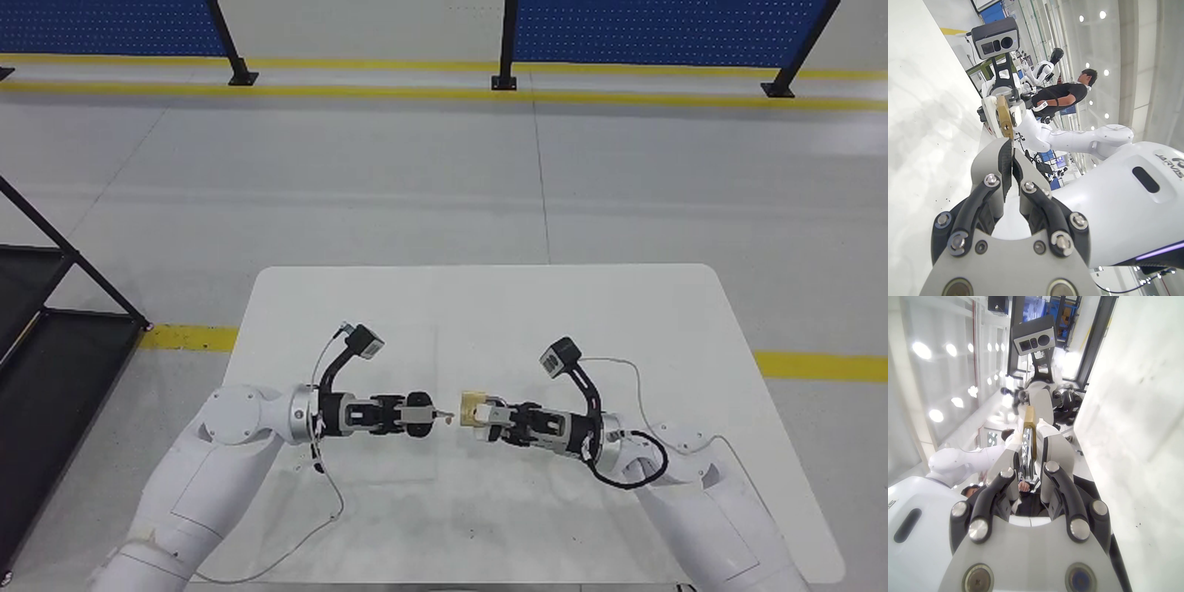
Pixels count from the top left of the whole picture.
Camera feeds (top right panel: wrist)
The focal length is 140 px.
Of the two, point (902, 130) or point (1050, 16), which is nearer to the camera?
point (902, 130)

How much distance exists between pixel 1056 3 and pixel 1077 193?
230.52 inches

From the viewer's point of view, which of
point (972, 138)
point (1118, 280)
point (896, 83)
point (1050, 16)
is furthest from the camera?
point (1050, 16)

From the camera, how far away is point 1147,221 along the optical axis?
0.922 feet

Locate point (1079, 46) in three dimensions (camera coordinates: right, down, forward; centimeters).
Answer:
(145.2, -340.6, 479.3)

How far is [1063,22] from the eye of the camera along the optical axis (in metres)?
4.344

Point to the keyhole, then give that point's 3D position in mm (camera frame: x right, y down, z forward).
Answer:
[1006,126], at (-32, -23, 150)

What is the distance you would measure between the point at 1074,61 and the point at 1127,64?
185.7cm

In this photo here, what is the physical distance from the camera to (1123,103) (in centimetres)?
453.6

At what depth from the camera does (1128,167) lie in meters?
0.360

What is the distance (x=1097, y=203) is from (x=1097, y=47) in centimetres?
529.5

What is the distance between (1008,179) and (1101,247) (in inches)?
12.68

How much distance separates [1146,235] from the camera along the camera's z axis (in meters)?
0.277

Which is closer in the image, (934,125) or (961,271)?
(961,271)

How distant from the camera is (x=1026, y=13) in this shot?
4406 mm

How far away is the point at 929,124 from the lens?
0.272 meters

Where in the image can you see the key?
(1012, 142)

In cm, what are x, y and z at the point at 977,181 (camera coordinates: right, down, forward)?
(-3.8, 2.2, 8.7)

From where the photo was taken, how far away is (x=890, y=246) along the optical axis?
134 mm
